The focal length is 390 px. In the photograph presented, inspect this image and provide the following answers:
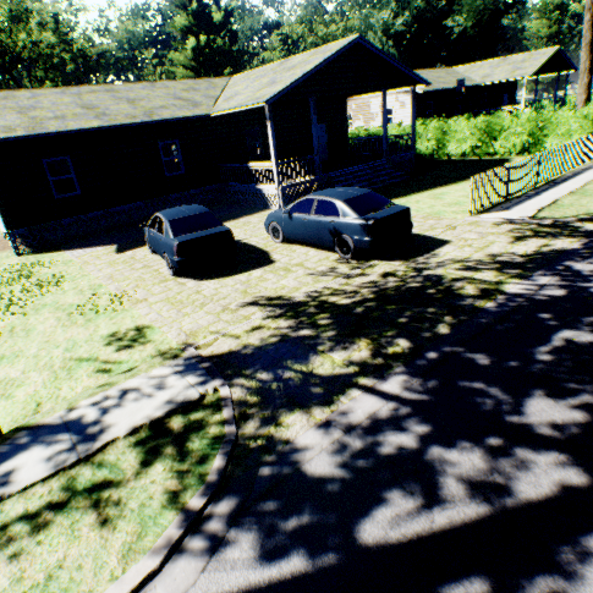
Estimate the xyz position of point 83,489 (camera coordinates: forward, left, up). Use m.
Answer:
(4.44, 2.45, -2.22)

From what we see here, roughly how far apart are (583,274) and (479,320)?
3.01 meters

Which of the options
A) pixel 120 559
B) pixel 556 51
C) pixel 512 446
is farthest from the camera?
pixel 556 51

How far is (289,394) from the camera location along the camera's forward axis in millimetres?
5722

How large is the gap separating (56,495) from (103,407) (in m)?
1.50

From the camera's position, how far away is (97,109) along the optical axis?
16.7 meters

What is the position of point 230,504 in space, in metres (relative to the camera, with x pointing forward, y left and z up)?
(4.20, 0.71, -2.20)

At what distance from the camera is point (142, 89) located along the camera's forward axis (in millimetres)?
20133

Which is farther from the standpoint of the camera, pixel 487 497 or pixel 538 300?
pixel 538 300

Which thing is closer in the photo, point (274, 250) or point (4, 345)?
point (4, 345)

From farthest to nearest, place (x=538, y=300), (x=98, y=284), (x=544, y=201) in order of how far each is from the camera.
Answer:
(x=544, y=201), (x=98, y=284), (x=538, y=300)

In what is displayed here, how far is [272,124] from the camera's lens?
16.0 meters

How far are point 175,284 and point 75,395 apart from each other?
468 centimetres

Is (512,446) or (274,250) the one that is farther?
(274,250)

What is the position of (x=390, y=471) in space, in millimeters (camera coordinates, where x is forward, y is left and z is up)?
(4404, -1011, -1900)

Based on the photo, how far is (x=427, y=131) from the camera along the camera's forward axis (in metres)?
26.1

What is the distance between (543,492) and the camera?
4.04m

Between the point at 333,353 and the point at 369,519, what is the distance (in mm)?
2869

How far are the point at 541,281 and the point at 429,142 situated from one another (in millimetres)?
21042

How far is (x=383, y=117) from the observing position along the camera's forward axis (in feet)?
67.0

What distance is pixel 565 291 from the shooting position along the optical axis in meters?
7.69

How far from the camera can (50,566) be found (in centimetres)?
367

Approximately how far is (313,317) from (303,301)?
0.86 metres
